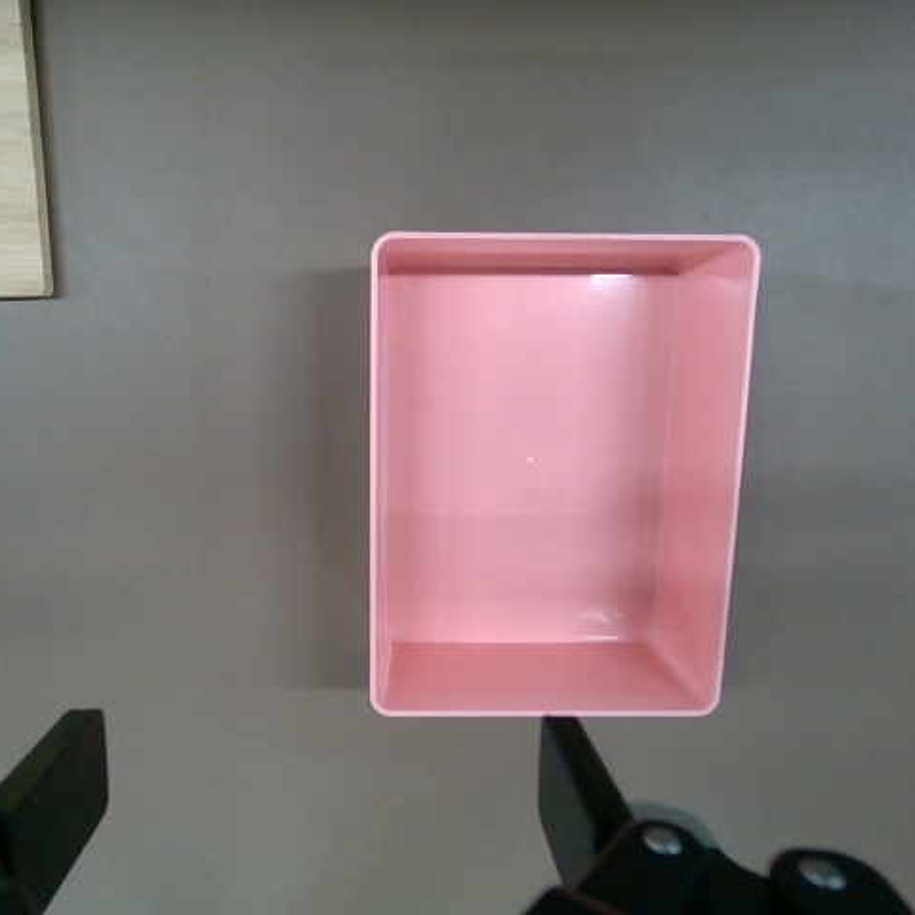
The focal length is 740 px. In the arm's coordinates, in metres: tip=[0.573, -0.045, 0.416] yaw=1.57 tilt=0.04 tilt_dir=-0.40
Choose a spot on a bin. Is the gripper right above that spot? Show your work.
Bin: at (374, 477)
Spot straight below the gripper: (366, 457)
Gap right in the picture: about 0.007 m
Gap up in the picture: about 0.001 m
Picture right, in the arm's axes = (cos(yaw), sin(yaw)) = (cos(1.57), sin(1.57)) = (0.001, 1.000)
Picture up, in the arm's axes = (-sin(yaw), cos(yaw)) = (-1.000, 0.001)
Move = gap right * picture right + gap up * picture up = 0.007 * (0.001, 1.000) + 0.001 * (-1.000, 0.001) = (-0.001, 0.007) m
New position = tip + move = (0.573, -0.045) + (-0.001, 0.007) = (0.572, -0.038) m
Distance to move = sqrt((-0.001)^2 + 0.007^2) = 0.007 m
Lined up (within 0.02 m)? 0.007 < 0.02, so yes
